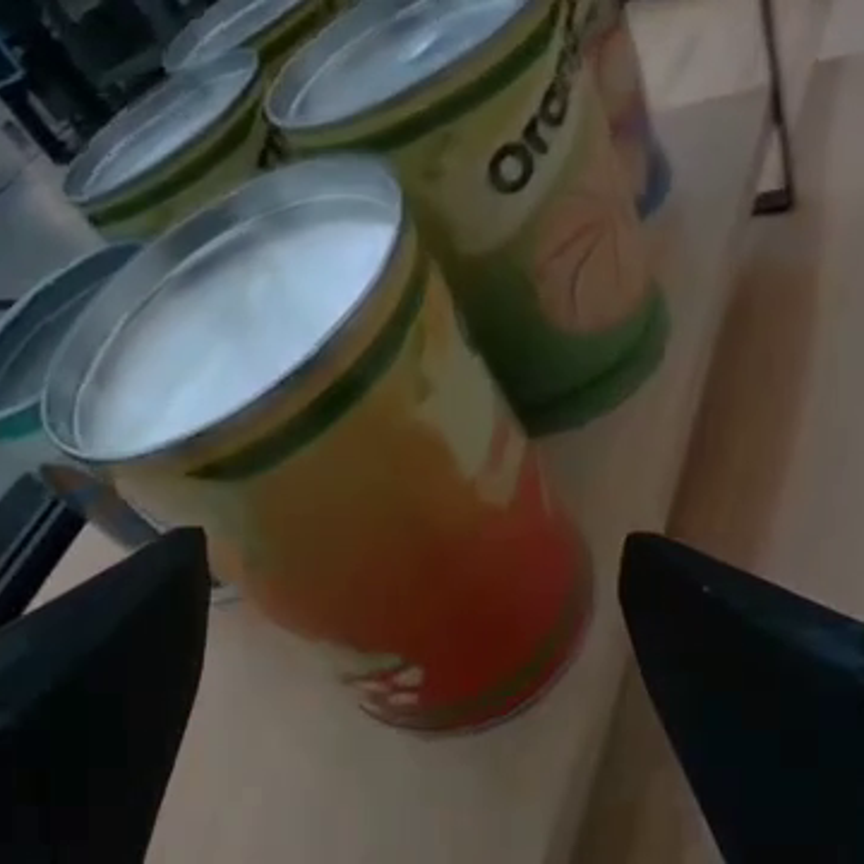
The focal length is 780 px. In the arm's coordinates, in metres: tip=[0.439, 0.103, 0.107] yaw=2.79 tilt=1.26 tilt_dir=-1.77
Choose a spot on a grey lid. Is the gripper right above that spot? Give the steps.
Grey lid: at (183, 106)
Spot straight below the gripper: (559, 764)
Offset right in the image ≈ -0.043 m
Offset up in the image ≈ 0.142 m
Image right, in the arm's axes = (cos(yaw), sin(yaw)) = (cos(2.79), sin(2.79)) = (-0.939, 0.344)
Image up, in the arm's axes = (-sin(yaw), cos(yaw)) = (-0.344, -0.939)
Move = offset right × image right + offset up × image up = -0.043 × (-0.939, 0.344) + 0.142 × (-0.344, -0.939) = (-0.008, -0.148) m
Goal = tip + move = (0.439, 0.103) + (-0.008, -0.148) = (0.431, -0.045) m
Distance to move = √((-0.008)² + (-0.148)²) = 0.148 m
Lined up (within 0.02 m)? 0.148 ≥ 0.02, so no
